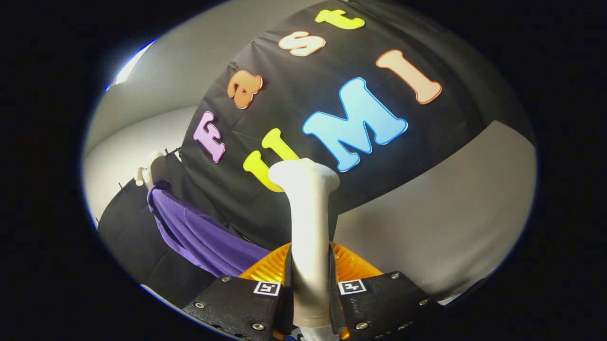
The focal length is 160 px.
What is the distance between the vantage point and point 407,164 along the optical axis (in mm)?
532

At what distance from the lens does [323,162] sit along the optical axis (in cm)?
66.9

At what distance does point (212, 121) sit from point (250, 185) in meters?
0.512

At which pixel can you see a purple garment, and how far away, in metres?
(199, 232), 0.237 metres

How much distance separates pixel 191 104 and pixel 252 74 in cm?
222.4

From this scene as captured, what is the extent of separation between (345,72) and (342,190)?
0.580 m

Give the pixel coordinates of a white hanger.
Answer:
(147, 173)

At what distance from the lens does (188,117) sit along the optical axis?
1.631 m

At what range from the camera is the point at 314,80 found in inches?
20.31

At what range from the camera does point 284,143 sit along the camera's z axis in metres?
0.689

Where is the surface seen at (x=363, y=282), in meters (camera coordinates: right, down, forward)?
(0.030, 0.065, 0.061)

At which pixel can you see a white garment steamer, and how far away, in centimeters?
[308, 227], 12.0 centimeters

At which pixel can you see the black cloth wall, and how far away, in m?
(303,104), 0.585 m

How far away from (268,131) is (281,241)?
0.726m

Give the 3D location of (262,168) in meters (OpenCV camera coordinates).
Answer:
(-0.237, -0.048, 0.766)

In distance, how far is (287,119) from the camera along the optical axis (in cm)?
63.9

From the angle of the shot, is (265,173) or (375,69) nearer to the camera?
(375,69)

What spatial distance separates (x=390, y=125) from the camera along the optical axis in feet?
1.630

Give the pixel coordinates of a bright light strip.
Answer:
[130,66]

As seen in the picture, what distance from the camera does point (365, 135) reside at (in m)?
0.554

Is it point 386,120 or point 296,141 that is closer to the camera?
point 386,120

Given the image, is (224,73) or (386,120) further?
(224,73)
